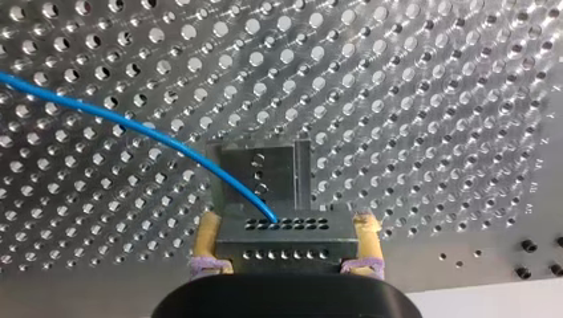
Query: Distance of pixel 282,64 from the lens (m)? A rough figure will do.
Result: 0.26 metres.
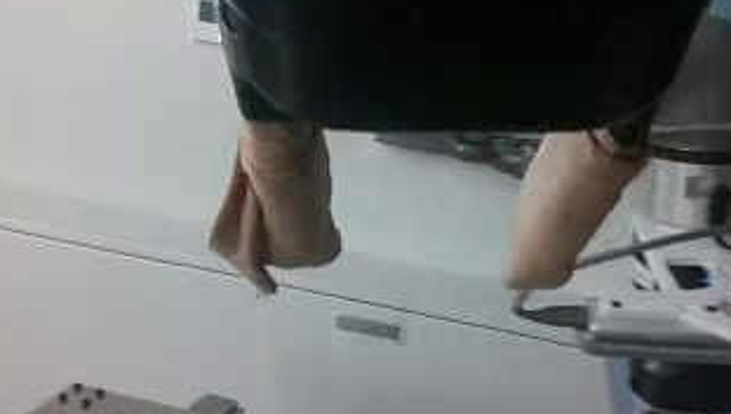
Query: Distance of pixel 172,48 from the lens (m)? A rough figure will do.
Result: 1.49 metres.
